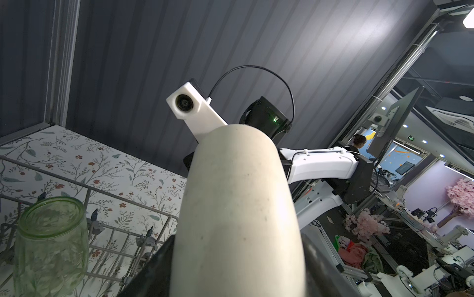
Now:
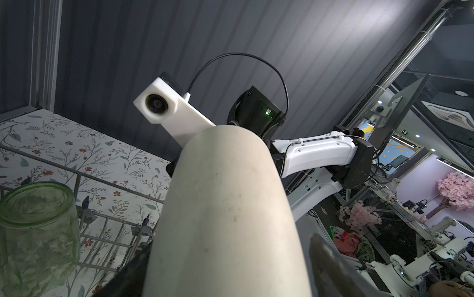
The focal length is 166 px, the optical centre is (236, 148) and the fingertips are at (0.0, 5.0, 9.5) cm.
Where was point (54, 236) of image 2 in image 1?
[67, 247]
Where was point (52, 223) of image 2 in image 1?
[65, 235]
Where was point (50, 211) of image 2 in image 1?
[64, 224]
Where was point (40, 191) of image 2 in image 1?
[55, 205]
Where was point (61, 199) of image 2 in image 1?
[73, 212]
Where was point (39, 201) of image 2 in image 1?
[54, 215]
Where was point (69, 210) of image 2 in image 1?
[80, 222]
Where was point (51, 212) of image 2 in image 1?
[64, 224]
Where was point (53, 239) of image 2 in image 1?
[66, 249]
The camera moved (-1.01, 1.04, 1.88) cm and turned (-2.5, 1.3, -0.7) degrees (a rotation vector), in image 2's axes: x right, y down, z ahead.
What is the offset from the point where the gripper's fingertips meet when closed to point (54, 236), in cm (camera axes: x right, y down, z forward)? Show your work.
In image 1: (67, 247)
Lens distortion: small
Without the rotation = (67, 247) rotated by (2.5, -1.3, 0.7) degrees = (62, 238)
Disparity in x = 62 - 54 = 8 px, too small to triangulate
Estimated depth ≈ 20.7 cm
Right of the camera ≈ -22.8 cm
Down from the camera ≈ 10.4 cm
From the fingertips = (right, down, depth) - fingertips = (-22.8, 10.4, 20.7) - (0.0, 5.0, 9.5) = (-22.8, 5.4, 11.2) cm
Between the fingers? no
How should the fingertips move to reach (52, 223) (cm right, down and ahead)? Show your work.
In image 1: (65, 235)
Lens distortion: small
Without the rotation = (65, 235) rotated by (2.5, -1.3, 0.7) degrees = (60, 226)
Disparity in x = 60 - 52 = 8 px, too small to triangulate
Estimated depth ≈ 19.6 cm
Right of the camera ≈ -21.9 cm
Down from the camera ≈ 8.3 cm
From the fingertips = (right, down, depth) - fingertips = (-21.9, 8.3, 19.6) - (0.0, 5.0, 9.5) = (-21.9, 3.3, 10.1) cm
Between the fingers? no
